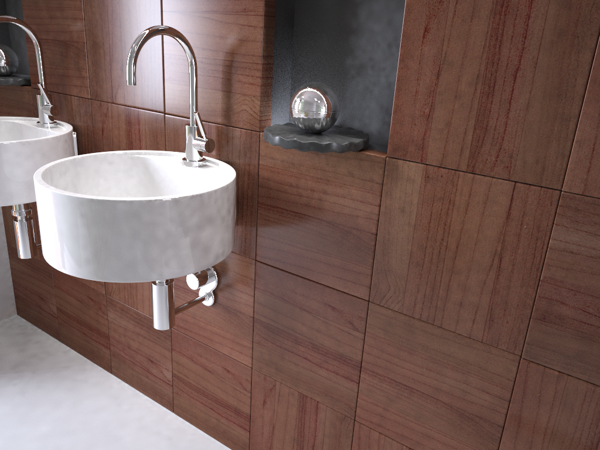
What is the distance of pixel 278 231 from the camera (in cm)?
122

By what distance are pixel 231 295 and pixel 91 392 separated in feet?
2.43

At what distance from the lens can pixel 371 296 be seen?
1111 millimetres

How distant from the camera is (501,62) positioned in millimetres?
849

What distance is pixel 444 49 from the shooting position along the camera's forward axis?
0.90 metres

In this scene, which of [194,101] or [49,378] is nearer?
[194,101]

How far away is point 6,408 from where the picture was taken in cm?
165

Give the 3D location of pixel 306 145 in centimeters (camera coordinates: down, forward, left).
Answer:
(-15, 99, -1)

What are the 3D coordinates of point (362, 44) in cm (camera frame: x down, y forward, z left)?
(-38, 110, -13)

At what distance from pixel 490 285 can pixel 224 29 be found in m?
0.78

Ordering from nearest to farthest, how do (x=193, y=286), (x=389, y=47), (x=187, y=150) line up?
(x=389, y=47)
(x=187, y=150)
(x=193, y=286)

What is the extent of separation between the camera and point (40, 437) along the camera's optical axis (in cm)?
154

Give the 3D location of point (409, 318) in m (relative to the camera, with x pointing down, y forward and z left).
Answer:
(0.19, 1.07, -0.23)

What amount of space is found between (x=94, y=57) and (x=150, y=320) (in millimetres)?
788

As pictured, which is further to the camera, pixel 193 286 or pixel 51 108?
pixel 51 108

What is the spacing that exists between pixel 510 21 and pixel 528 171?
0.80ft

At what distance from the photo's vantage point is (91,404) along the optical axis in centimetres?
169

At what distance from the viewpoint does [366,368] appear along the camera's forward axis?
1.17m

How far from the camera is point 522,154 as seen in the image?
2.84 feet

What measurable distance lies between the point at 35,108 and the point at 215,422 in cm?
115

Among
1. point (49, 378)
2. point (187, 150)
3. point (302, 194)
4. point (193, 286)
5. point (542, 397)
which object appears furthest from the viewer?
point (49, 378)

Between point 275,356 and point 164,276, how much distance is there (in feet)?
1.46

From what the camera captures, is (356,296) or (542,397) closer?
(542,397)
